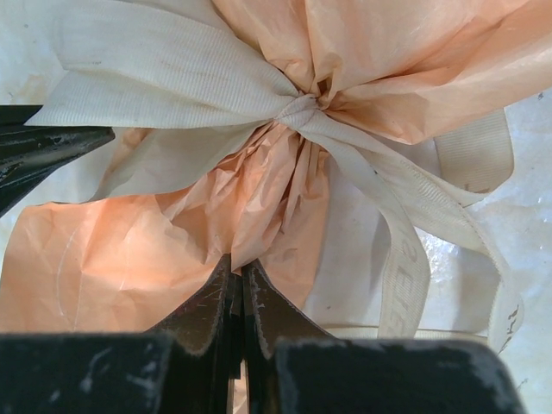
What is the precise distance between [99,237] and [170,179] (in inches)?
2.03

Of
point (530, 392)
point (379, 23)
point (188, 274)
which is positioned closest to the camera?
point (379, 23)

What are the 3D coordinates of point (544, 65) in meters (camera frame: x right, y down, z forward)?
(0.064, -0.034, 0.093)

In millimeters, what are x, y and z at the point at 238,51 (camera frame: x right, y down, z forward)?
(-11, -46, 110)

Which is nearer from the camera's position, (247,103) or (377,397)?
(377,397)

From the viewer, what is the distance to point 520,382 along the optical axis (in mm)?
176

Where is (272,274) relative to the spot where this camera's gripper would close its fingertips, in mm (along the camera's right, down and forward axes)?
(12, 7, 7)

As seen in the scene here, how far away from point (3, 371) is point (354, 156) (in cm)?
10.7

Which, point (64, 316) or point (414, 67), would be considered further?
point (64, 316)

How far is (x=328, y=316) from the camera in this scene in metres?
0.191

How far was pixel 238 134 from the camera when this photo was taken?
0.121m

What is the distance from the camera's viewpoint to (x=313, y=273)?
17.7cm

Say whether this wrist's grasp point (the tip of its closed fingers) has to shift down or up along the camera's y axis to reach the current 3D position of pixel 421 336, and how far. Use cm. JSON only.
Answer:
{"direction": "down", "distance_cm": 4.0}

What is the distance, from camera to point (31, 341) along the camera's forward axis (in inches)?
1.24

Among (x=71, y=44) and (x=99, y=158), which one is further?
(x=99, y=158)

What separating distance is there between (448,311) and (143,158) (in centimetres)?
14.8

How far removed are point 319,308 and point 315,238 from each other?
47 millimetres

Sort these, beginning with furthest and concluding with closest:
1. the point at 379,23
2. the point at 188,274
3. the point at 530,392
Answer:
1. the point at 530,392
2. the point at 188,274
3. the point at 379,23

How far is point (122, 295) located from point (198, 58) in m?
0.104

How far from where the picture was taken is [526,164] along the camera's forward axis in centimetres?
14.9

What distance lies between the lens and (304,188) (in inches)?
5.53

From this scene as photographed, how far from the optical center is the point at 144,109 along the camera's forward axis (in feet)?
0.366

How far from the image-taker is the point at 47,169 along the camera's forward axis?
14.1 centimetres

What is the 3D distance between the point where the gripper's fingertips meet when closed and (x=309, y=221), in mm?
32

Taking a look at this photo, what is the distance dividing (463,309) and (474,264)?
2.3 cm

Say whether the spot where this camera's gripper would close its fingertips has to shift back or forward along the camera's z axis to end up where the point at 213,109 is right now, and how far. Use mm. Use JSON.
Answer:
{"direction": "back", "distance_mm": 36}

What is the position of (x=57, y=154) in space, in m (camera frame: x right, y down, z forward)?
(-0.081, -0.019, 0.132)
